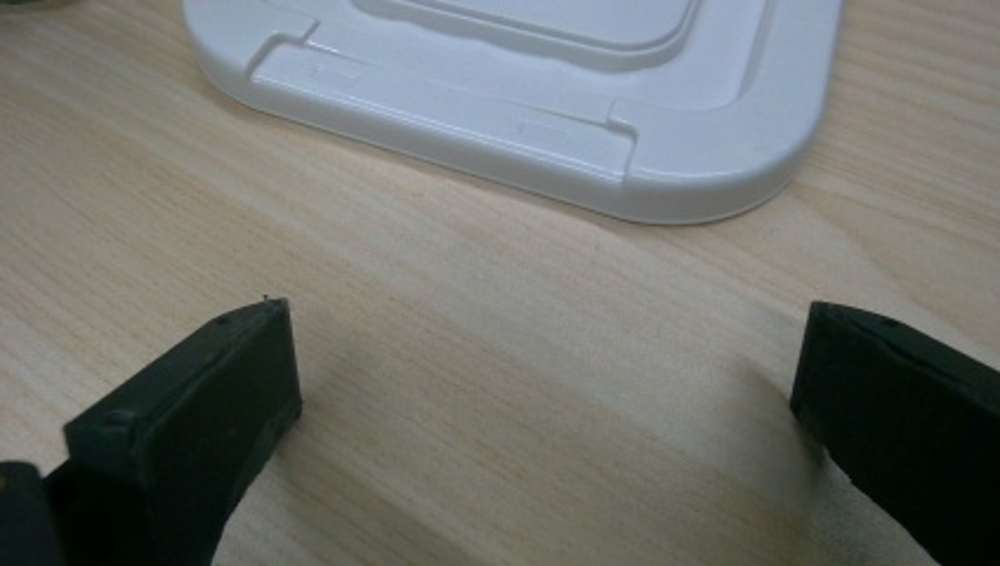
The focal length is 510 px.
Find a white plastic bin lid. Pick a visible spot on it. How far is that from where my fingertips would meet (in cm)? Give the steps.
Where the fingertips would meet: pixel (539, 312), depth ≈ 11.2 cm
White plastic bin lid: pixel (633, 107), depth ≈ 11.4 cm
Forward = object depth - fingertip depth = 11.4 - 11.2 = 0.2 cm
Right of the fingertips ≈ 2.1 cm
Down from the fingertips ≈ -4.6 cm
Straight-line distance = √(forward² + right² + down²) = √(0.2² + 2.1² + (-4.6)²) = 5.1 cm
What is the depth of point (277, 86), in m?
0.12
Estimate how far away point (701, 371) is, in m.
0.10
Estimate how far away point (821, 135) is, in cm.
12.7
